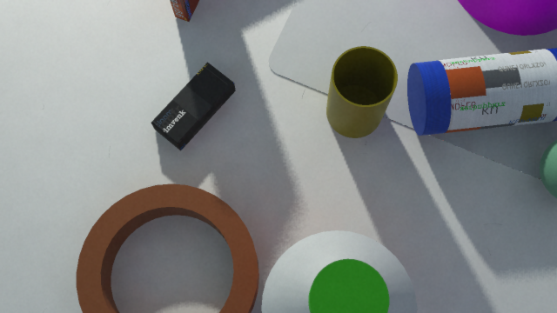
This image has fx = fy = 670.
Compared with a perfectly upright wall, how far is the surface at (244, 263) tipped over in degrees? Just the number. 90
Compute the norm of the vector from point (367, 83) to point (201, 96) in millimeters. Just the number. 106
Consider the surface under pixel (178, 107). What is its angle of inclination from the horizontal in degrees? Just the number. 0
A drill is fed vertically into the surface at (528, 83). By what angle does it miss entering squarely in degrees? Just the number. 15
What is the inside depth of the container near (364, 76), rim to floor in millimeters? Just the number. 54
